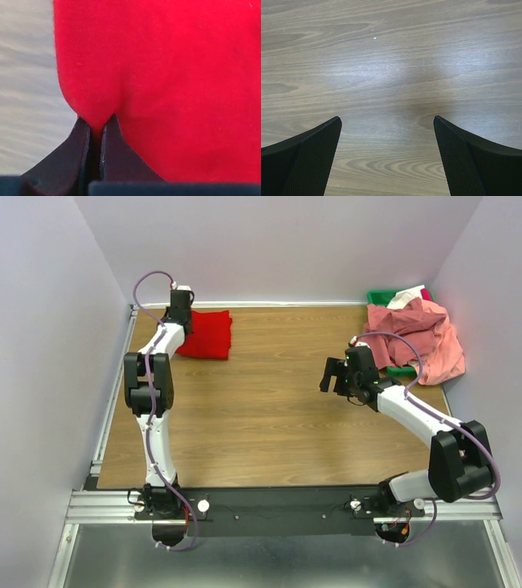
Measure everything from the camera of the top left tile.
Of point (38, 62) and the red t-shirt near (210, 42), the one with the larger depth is point (38, 62).
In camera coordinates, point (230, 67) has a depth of 0.182 metres.
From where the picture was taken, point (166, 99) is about 0.170 metres away.
